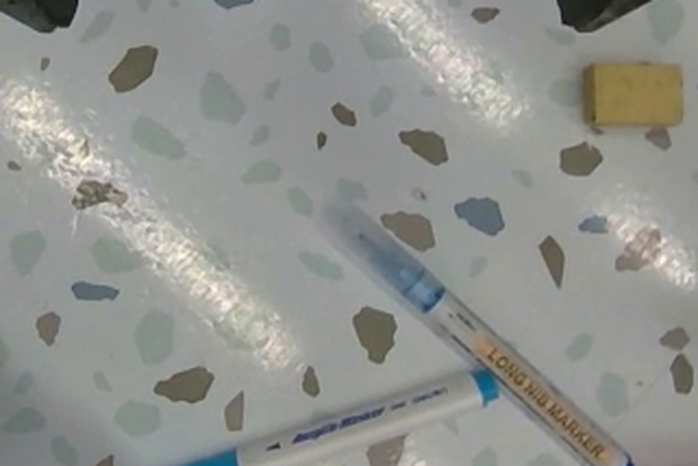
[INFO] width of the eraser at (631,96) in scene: 2.4 cm
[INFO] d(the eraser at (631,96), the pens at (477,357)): 10.7 cm
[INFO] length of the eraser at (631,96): 3.6 cm
